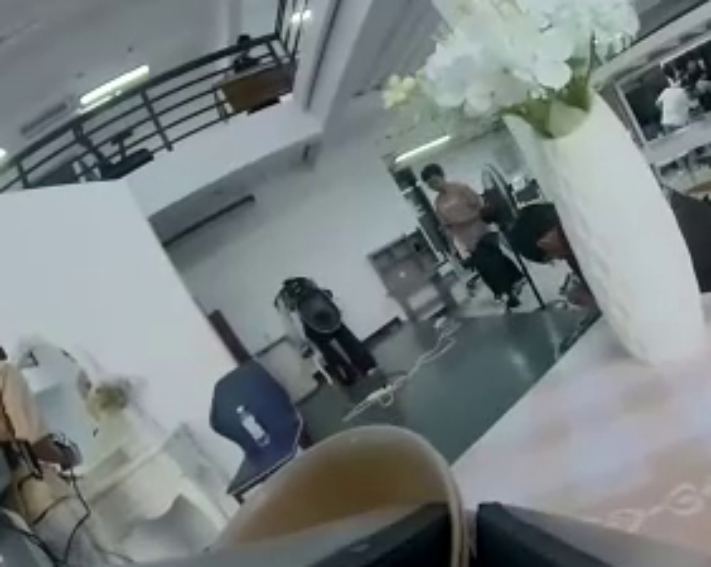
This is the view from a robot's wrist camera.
depth of the bowl seen at [331, 492]: 0.4 feet
depth of pixel [346, 283]: 16.3 feet
depth of pixel [402, 18]: 9.8 feet
depth of pixel [404, 374]: 10.4 feet
depth of pixel [238, 477]: 5.8 feet
depth of pixel [293, 517]: 0.5 feet
line length pixel [392, 381] to the bowl seen at [331, 492]: 10.4 feet
pixel [152, 54] depth: 19.8 feet
